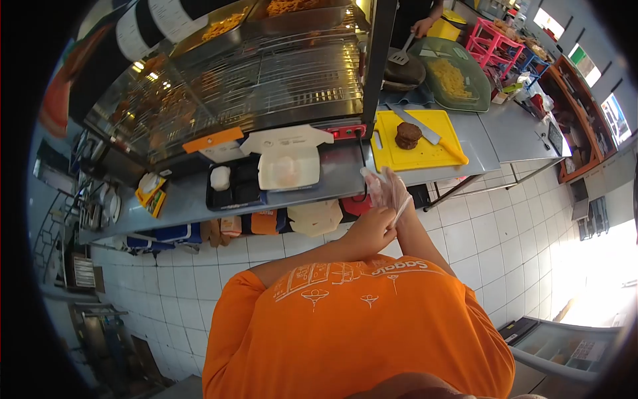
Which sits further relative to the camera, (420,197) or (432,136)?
(420,197)

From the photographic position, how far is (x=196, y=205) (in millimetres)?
694

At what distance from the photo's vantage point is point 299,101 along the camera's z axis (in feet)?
1.95

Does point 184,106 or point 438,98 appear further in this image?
point 438,98

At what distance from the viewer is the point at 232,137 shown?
1.671 ft

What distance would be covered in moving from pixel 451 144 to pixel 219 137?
78.0 cm

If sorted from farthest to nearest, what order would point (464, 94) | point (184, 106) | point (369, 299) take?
point (464, 94), point (184, 106), point (369, 299)

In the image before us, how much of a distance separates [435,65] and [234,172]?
3.293 ft

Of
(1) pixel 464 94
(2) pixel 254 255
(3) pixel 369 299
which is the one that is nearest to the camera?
(3) pixel 369 299

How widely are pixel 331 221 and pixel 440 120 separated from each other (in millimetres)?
743

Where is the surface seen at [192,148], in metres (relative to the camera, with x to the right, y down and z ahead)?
(-0.451, -0.152, 0.495)

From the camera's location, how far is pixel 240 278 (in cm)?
30.7

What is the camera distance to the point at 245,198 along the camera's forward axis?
651 millimetres

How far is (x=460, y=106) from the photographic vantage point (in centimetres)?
71.1

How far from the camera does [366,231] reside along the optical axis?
36.9cm

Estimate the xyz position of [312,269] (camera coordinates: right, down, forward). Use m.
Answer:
(-0.035, 0.093, 0.252)

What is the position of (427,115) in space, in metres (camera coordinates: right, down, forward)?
(0.343, -0.320, 0.693)

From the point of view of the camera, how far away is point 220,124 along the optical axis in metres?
0.57

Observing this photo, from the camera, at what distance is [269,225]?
129.9cm

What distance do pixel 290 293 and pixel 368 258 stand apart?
19.0 cm

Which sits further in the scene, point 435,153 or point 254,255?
point 254,255

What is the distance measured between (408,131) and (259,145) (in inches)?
18.87

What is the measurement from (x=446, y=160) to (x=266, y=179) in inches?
24.59
